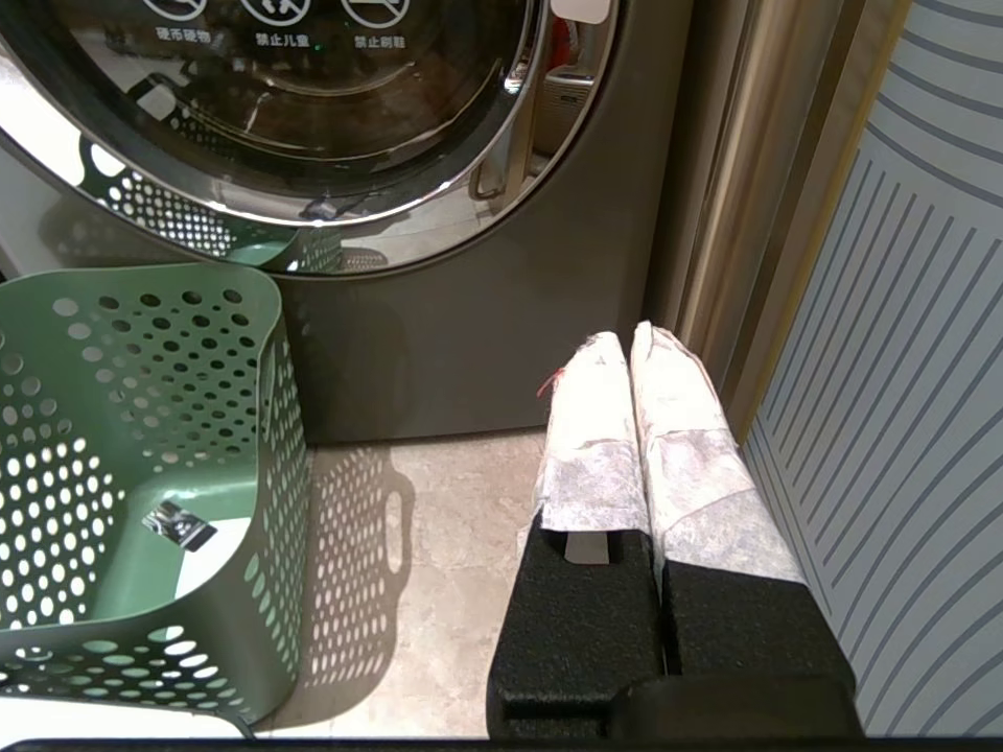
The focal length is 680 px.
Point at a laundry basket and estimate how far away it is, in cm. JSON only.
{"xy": [109, 417], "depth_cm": 74.2}
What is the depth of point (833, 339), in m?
0.310
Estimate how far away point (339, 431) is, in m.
0.868
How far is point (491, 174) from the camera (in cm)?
62.3
